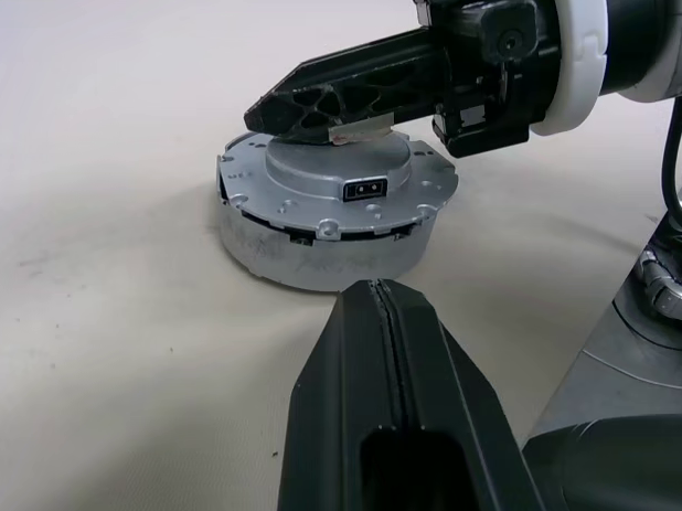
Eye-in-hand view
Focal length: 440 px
Need depth of the lid at pixel <334, 181> from the camera.
5.7 in

Locate the motor housing and estimate the distance from the camera (inches).
<305, 247>, 5.6 in

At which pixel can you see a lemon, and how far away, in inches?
not in frame

